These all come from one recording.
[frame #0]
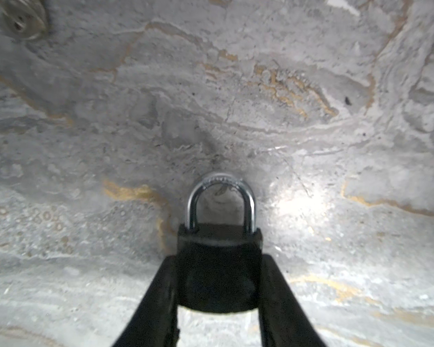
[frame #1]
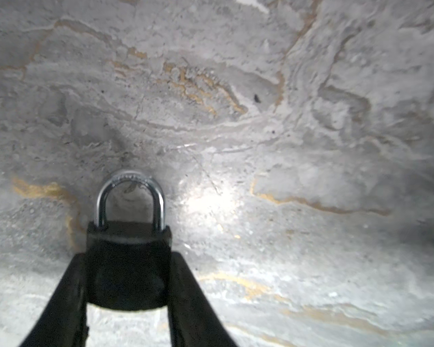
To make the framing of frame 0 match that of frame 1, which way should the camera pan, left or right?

right

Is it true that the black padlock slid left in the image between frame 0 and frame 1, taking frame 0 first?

yes

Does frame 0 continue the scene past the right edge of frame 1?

no

